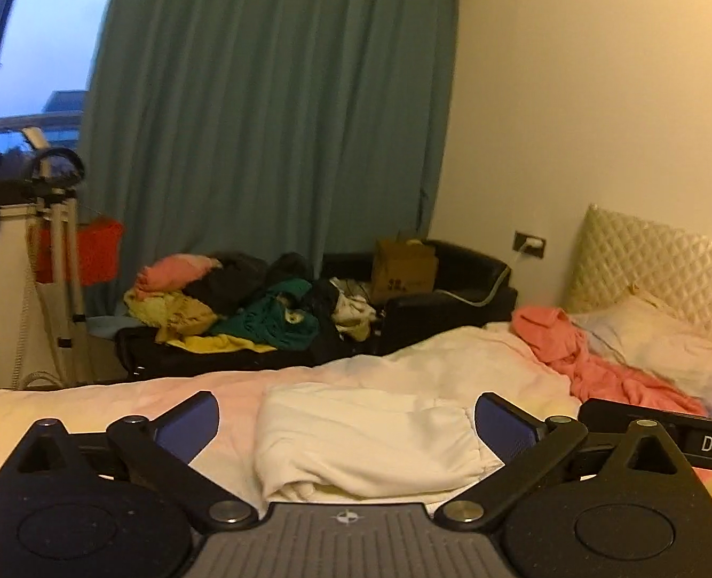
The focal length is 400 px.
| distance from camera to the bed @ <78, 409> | 53.0 cm |
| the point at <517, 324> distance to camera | 100.6 cm |
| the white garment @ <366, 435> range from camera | 63.4 cm |
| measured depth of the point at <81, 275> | 109.0 cm |
